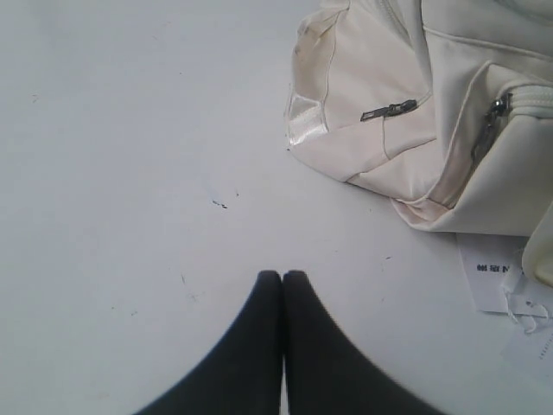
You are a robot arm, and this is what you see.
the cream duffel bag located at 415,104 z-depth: 30.0 cm
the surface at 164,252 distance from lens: 29.6 cm
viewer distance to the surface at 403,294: 26.9 cm
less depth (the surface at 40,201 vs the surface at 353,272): The surface at 353,272
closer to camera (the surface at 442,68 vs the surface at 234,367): The surface at 234,367
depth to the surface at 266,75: 47.3 cm
